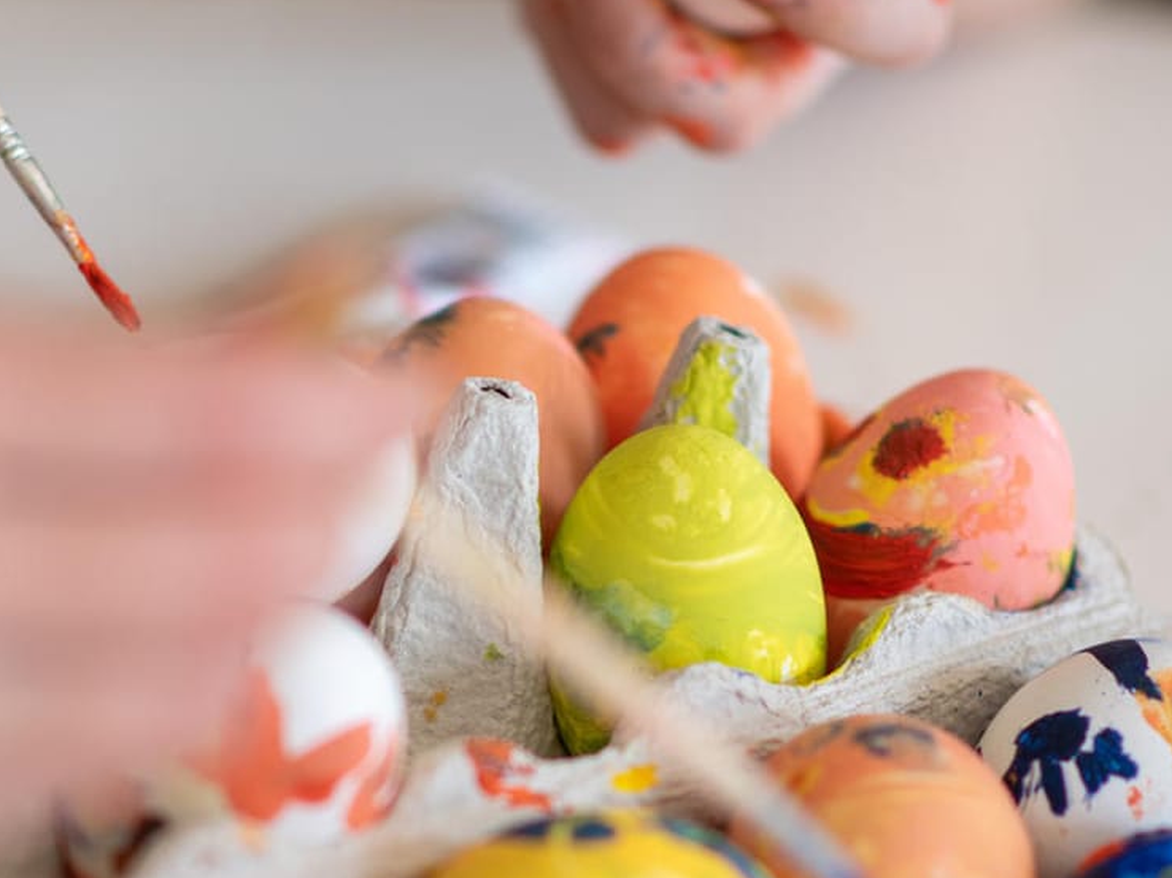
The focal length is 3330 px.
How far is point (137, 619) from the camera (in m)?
0.40
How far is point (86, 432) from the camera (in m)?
0.39
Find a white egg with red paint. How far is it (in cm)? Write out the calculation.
Location: (267, 758)
Endpoints: (69, 874), (397, 677)
Size in the image = √((397 − 69)² + (874 − 677)²) = 383 px
Real size ≈ 5.2 cm
Depth = focal length × real size ÷ size in the image = 3330 × 5.2 ÷ 383 = 45.2 cm
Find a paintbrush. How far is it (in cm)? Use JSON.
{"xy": [655, 721], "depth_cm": 42.7}
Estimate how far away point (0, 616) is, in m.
0.39
